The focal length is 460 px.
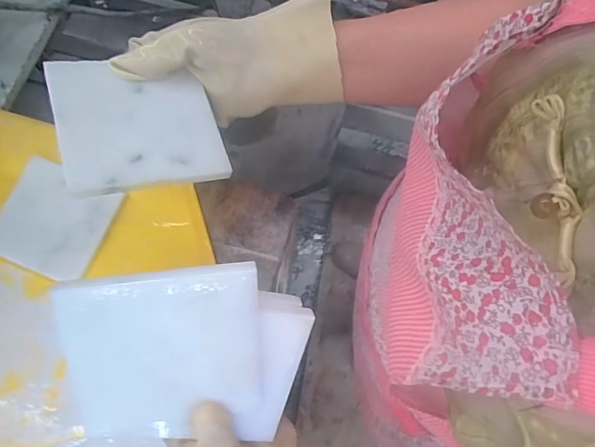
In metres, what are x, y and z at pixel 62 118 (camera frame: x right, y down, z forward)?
(-0.145, -0.065, 0.283)

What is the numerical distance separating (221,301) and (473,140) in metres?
0.16

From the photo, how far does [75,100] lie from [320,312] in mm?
942

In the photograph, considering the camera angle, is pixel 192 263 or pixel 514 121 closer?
pixel 514 121

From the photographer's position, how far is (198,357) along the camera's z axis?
25.9 centimetres

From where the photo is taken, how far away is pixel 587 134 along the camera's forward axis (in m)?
0.16

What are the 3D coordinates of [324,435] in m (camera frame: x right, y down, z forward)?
(0.065, 0.512, 1.106)

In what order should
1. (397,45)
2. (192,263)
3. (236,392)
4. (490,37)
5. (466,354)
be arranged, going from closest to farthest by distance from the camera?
(466,354)
(490,37)
(236,392)
(397,45)
(192,263)

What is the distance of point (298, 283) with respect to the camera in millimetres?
1214

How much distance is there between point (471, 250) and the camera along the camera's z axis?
206mm

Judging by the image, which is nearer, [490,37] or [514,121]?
[514,121]

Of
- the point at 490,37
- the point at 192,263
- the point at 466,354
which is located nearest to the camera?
the point at 466,354

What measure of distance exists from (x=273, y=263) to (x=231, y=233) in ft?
0.16

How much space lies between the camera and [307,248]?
125.5cm

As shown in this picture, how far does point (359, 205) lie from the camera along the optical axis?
1.26 m

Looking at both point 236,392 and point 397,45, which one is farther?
point 397,45

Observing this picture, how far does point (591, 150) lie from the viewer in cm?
16.1

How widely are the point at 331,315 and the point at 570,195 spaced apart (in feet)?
3.31

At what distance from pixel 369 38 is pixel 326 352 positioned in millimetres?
924

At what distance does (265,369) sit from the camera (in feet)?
0.91

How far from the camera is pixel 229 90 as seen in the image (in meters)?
0.33

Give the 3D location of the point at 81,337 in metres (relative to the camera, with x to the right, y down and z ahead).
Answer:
(-0.110, 0.058, 0.234)

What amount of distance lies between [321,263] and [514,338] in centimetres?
106.4
